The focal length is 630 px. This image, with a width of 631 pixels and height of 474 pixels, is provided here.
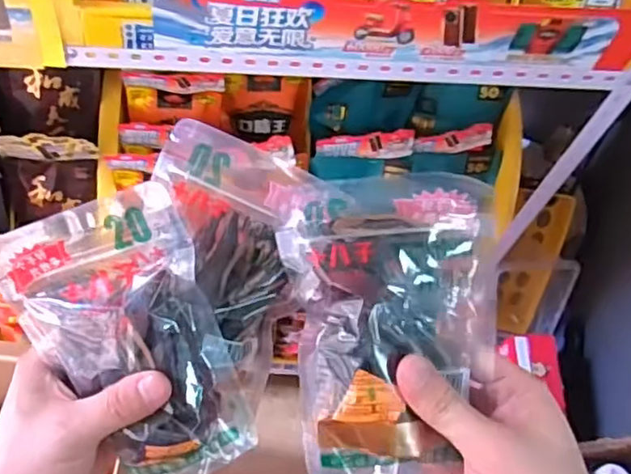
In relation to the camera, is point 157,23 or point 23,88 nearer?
point 157,23

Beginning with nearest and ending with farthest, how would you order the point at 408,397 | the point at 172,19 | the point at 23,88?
1. the point at 408,397
2. the point at 172,19
3. the point at 23,88

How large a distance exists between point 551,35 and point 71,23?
490 mm

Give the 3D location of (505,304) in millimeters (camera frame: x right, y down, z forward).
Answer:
(348, 130, 1256)

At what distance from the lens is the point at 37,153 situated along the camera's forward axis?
2.773 feet

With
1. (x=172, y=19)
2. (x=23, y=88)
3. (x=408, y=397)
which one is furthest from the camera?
(x=23, y=88)

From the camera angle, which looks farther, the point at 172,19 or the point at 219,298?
the point at 172,19

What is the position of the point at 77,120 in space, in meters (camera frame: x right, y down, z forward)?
(-0.362, -0.175, 0.911)

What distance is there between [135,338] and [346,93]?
2.319ft

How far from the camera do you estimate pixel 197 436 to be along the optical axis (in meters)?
0.34

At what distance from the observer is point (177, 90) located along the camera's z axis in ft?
2.88

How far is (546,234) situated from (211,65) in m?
0.73

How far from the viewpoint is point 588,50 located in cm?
70.9

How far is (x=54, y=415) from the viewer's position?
0.32 meters

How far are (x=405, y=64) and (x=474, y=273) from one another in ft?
1.35

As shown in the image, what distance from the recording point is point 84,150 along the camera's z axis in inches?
34.40

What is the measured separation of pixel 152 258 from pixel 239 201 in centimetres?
6.0

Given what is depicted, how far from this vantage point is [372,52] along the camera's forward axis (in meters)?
0.69

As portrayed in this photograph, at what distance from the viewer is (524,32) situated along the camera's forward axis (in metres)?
0.68

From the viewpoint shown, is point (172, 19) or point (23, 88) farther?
point (23, 88)

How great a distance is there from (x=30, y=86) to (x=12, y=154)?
0.338ft

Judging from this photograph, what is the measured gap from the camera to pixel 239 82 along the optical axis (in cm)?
96.4

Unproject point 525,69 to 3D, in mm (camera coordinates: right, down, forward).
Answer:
(219, -179, 728)
